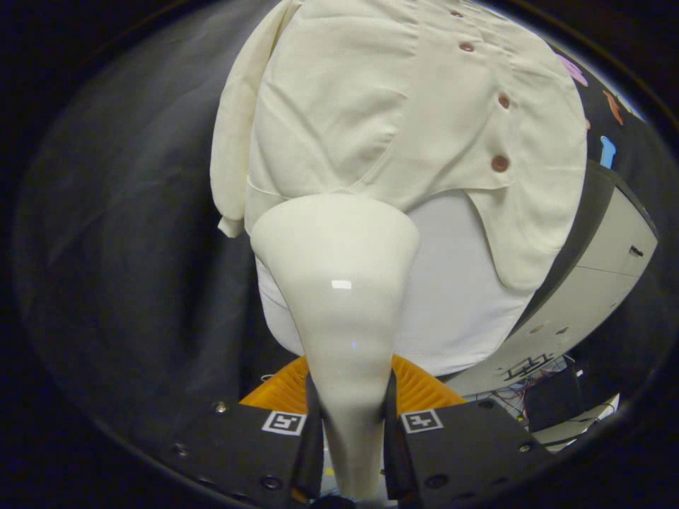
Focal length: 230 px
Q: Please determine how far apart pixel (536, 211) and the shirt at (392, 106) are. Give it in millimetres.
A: 180
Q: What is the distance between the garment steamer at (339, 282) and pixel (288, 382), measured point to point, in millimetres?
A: 67
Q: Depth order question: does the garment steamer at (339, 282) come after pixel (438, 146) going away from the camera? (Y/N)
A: N
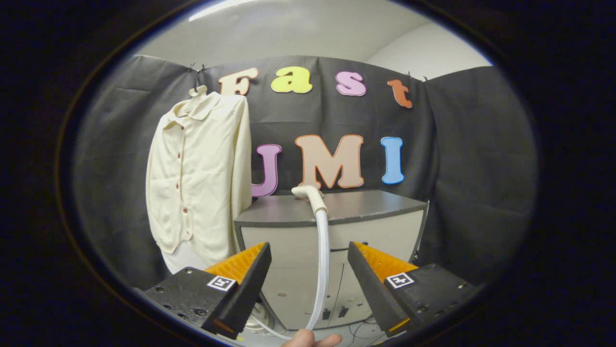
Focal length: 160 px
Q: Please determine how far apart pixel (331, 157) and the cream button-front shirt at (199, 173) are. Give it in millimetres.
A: 589
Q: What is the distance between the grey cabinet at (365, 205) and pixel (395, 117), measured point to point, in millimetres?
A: 713
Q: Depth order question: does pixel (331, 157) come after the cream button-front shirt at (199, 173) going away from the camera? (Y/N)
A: Y
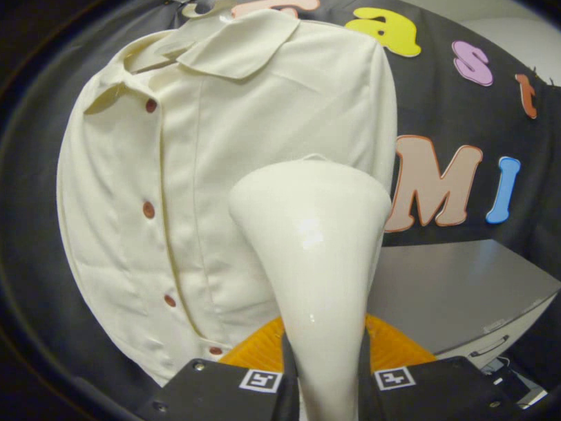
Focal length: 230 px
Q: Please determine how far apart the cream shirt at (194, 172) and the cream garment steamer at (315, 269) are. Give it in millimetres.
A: 124
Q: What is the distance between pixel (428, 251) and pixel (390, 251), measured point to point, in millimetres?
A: 98
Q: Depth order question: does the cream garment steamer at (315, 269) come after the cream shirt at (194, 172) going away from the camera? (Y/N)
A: N
